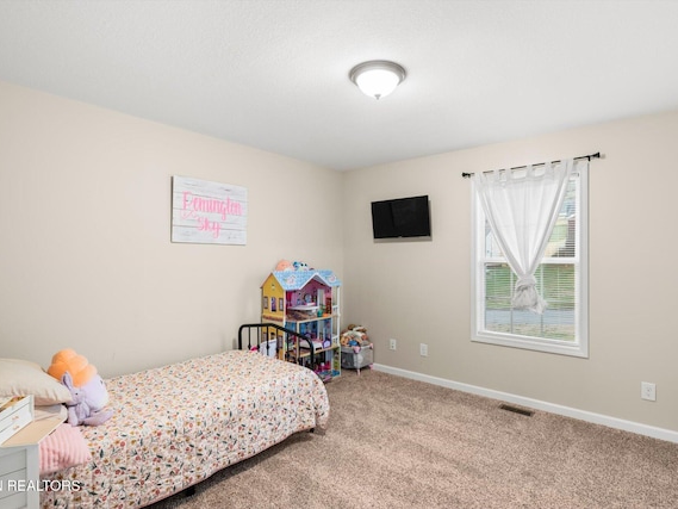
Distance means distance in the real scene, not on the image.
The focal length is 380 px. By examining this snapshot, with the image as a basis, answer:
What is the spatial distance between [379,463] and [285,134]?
2.64 m

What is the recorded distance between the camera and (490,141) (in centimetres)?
346

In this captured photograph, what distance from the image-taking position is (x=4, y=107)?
7.97 feet

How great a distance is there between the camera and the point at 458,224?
12.4ft

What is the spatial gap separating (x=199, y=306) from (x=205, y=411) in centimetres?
132

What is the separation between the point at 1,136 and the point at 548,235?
3.92m

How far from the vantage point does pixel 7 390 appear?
5.89 feet

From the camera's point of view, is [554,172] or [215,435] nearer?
[215,435]

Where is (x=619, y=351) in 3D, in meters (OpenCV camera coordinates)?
(2.16, 0.75, 2.88)

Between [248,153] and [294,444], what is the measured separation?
260cm

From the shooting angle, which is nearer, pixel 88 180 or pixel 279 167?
pixel 88 180

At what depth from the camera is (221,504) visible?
2091 mm

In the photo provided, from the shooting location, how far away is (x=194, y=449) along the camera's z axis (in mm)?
2141

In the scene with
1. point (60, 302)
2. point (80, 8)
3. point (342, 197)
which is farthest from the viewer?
point (342, 197)

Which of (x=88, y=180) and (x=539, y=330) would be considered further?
(x=539, y=330)

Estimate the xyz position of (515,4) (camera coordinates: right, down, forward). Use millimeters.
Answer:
(744, -1054, 1591)

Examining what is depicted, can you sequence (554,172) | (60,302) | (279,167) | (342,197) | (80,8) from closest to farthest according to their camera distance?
(80,8), (60,302), (554,172), (279,167), (342,197)

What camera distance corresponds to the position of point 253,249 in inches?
150

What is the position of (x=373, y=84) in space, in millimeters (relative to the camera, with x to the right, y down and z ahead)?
(199, -971, 2185)

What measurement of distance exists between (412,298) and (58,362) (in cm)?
303

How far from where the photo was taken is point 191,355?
10.9 ft

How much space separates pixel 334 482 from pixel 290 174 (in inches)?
116

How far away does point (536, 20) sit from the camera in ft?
5.58
